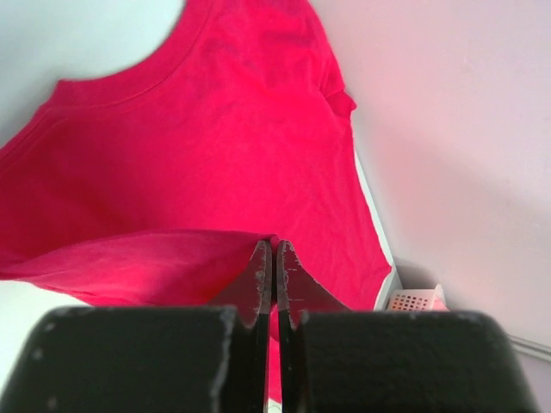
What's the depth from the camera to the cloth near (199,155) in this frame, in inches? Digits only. 12.4
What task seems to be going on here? The gripper seems to be folding or moving a red shirt.
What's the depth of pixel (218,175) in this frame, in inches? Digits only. 13.3
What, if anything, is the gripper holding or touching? It is pinching a part of the red garment between its fingertips.
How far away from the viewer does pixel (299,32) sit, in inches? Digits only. 14.6
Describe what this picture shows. A black two-fingered gripper pinches part of a red shirt spread on a white surface, beside a pale wall.
